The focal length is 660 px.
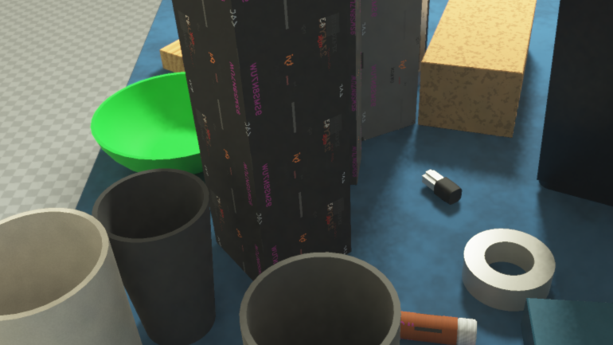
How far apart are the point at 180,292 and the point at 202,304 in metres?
0.025

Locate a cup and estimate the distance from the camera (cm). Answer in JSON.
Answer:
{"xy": [167, 260], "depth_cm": 35.9}

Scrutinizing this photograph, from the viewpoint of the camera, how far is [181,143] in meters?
0.589

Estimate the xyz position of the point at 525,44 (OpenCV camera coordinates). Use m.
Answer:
(0.192, -0.112, 0.578)

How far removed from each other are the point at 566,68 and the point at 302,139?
0.178m

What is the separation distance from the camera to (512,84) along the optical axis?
546 mm

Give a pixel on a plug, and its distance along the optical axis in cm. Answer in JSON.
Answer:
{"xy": [443, 186], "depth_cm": 50.6}

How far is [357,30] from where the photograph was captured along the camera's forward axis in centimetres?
47.0

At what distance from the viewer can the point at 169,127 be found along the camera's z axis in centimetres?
60.8

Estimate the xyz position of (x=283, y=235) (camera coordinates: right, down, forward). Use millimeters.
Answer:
(-14, 40, 419)

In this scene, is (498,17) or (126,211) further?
(498,17)

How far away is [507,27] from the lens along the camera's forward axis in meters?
0.606

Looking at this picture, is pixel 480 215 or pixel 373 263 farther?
pixel 480 215

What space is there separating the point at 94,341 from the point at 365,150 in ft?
1.028

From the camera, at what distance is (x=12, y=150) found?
6.657 ft

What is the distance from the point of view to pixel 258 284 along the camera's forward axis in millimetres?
299

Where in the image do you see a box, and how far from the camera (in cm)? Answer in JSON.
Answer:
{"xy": [478, 61], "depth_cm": 55.7}

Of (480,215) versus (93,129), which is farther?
(93,129)

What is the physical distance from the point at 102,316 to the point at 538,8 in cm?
65.9

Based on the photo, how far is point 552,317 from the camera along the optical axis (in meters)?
0.383
